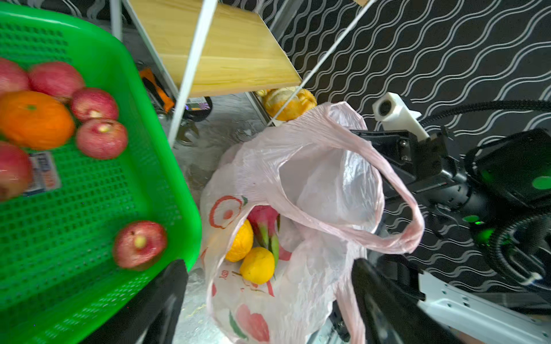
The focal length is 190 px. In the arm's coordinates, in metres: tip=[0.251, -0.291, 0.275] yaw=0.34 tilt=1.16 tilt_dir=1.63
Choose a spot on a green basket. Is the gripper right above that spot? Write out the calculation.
Green basket: pixel (66, 288)
Going straight down, the gripper lands at: (169, 294)
Error right in the picture ≈ -0.114 m
Error up in the picture ≈ 0.004 m
Picture right, in the arm's axes = (cos(yaw), sin(yaw)) = (cos(0.34), sin(0.34)) = (0.943, 0.333)
Picture up, in the arm's axes = (-sin(yaw), cos(yaw)) = (-0.333, 0.943)
Move = error right * picture right + error up * picture up = -0.114 * (0.943, 0.333) + 0.004 * (-0.333, 0.943) = (-0.109, -0.034) m
Goal = tip + move = (0.251, -0.291) + (-0.109, -0.034) = (0.142, -0.325) m
Distance to move = sqrt((-0.109)^2 + (-0.034)^2) = 0.114 m
Lined up (within 0.02 m)? 0.114 >= 0.02, so no
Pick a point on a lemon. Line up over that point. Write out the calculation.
Lemon: pixel (257, 269)
Going straight down, the gripper lands at: (169, 294)
Error right in the picture ≈ 0.111 m
Error up in the picture ≈ 0.032 m
Picture right, in the arm's axes = (cos(yaw), sin(yaw)) = (cos(0.34), sin(0.34)) = (0.943, 0.333)
Picture up, in the arm's axes = (-sin(yaw), cos(yaw)) = (-0.333, 0.943)
Move = error right * picture right + error up * picture up = 0.111 * (0.943, 0.333) + 0.032 * (-0.333, 0.943) = (0.094, 0.067) m
Goal = tip + move = (0.251, -0.291) + (0.094, 0.067) = (0.345, -0.224) m
Distance to move = sqrt(0.094^2 + 0.067^2) = 0.115 m
Lined up before the move (within 0.02 m)? 0.115 >= 0.02, so no
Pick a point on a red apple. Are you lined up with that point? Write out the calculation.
Red apple: pixel (140, 241)
Going straight down, the gripper lands at: (169, 294)
Error right in the picture ≈ -0.057 m
Error up in the picture ≈ 0.051 m
Picture right, in the arm's axes = (cos(yaw), sin(yaw)) = (cos(0.34), sin(0.34)) = (0.943, 0.333)
Picture up, in the arm's axes = (-sin(yaw), cos(yaw)) = (-0.333, 0.943)
Move = error right * picture right + error up * picture up = -0.057 * (0.943, 0.333) + 0.051 * (-0.333, 0.943) = (-0.071, 0.029) m
Goal = tip + move = (0.251, -0.291) + (-0.071, 0.029) = (0.180, -0.262) m
Distance to move = sqrt((-0.071)^2 + 0.029^2) = 0.077 m
Lined up (within 0.02 m)? 0.077 >= 0.02, so no
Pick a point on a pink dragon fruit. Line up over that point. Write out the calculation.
Pink dragon fruit: pixel (261, 225)
Going straight down, the gripper lands at: (169, 294)
Error right in the picture ≈ 0.124 m
Error up in the picture ≈ 0.102 m
Picture right, in the arm's axes = (cos(yaw), sin(yaw)) = (cos(0.34), sin(0.34)) = (0.943, 0.333)
Picture up, in the arm's axes = (-sin(yaw), cos(yaw)) = (-0.333, 0.943)
Move = error right * picture right + error up * picture up = 0.124 * (0.943, 0.333) + 0.102 * (-0.333, 0.943) = (0.083, 0.137) m
Goal = tip + move = (0.251, -0.291) + (0.083, 0.137) = (0.334, -0.154) m
Distance to move = sqrt(0.083^2 + 0.137^2) = 0.160 m
Lined up before the move (within 0.02 m)? 0.160 >= 0.02, so no
